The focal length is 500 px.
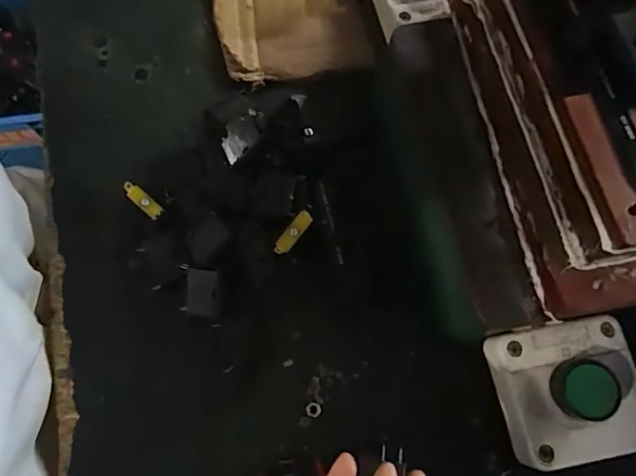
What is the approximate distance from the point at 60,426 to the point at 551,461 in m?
0.27

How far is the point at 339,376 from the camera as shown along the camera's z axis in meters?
0.31

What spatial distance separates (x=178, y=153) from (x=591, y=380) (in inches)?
10.96

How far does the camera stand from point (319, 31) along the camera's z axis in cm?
38.3

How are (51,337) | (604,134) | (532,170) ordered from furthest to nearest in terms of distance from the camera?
(51,337) > (532,170) > (604,134)

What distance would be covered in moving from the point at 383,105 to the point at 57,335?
252 mm

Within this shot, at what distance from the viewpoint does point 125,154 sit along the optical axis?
340mm

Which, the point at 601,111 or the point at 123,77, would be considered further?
the point at 123,77

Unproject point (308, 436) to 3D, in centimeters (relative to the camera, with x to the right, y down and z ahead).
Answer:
(-0.6, 11.9, 29.8)

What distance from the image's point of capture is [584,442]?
255mm

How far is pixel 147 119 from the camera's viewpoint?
13.90 inches

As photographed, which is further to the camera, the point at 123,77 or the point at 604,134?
the point at 123,77

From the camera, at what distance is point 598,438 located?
0.838 ft

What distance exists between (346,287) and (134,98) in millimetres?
208

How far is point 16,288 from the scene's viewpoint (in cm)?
24.4

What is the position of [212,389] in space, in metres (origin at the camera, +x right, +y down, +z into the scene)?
(-0.064, 0.091, 0.297)

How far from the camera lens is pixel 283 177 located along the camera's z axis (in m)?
0.32

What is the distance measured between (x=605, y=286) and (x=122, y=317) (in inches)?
10.75

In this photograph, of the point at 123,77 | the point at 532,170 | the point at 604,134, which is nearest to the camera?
the point at 604,134

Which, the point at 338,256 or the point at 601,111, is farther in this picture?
the point at 338,256

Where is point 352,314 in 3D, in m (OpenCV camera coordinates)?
(0.021, 0.049, 0.319)

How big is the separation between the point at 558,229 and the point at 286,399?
180mm

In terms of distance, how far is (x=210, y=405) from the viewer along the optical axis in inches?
11.60
